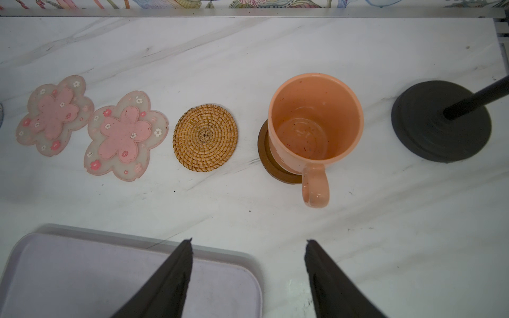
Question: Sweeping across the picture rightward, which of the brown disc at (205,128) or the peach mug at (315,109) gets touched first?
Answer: The brown disc.

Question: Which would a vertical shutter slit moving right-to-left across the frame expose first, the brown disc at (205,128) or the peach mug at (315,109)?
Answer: The peach mug.

